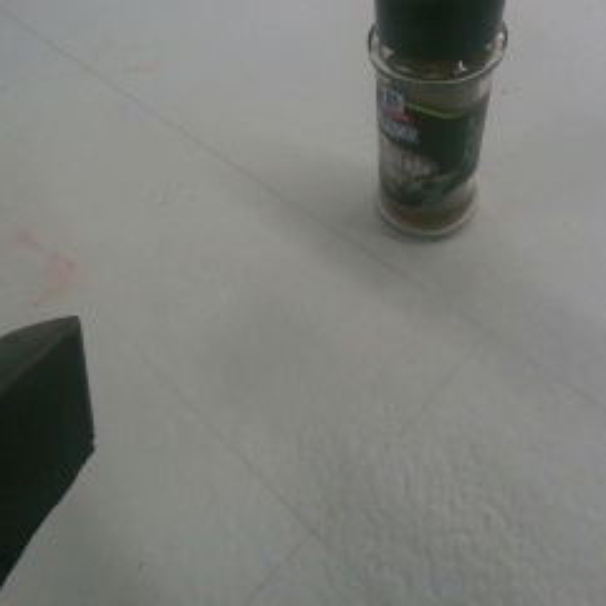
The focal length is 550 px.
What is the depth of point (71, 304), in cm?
22.9
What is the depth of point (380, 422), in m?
0.186
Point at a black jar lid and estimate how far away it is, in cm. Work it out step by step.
Location: (427, 29)
Edges: (377, 29), (498, 29)
Apparent size = 498 - 377 = 121 px
Real size ~ 3.4 cm
Depth = focal length * real size / apparent size = 550 * 3.4 / 121 = 15.5 cm
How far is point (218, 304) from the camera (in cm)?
22.0
